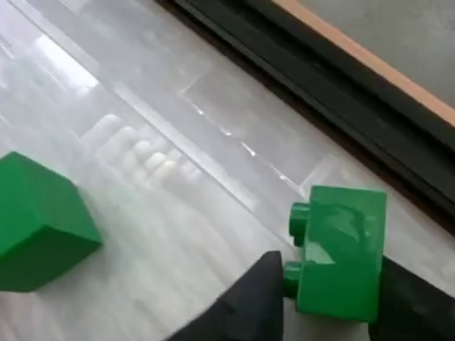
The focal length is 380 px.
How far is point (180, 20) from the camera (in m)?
0.17
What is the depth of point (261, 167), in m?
0.14
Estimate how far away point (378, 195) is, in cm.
9.9
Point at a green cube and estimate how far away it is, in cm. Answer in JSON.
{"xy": [11, 224], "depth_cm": 11.4}
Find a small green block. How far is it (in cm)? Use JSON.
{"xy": [340, 267], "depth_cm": 9.3}
